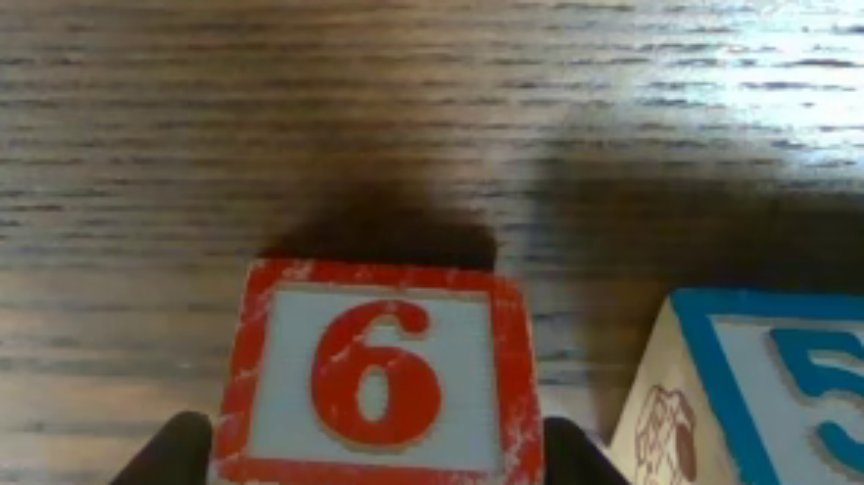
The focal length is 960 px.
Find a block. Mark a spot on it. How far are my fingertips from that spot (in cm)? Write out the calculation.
Where the fingertips would meet: at (365, 465), depth ~ 9.5 cm
Block: at (380, 457), depth ~ 8.0 cm
Ahead = object depth - fingertip depth = 8.0 - 9.5 = -1.5 cm
Right of the fingertips ~ 0.1 cm
Down from the fingertips ~ -0.6 cm
Distance = sqrt(ahead**2 + right**2 + down**2) = sqrt((-1.5)**2 + 0.1**2 + (-0.6)**2) = 1.6 cm
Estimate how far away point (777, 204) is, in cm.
10.3
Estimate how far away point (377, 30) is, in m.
0.090
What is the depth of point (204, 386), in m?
0.116
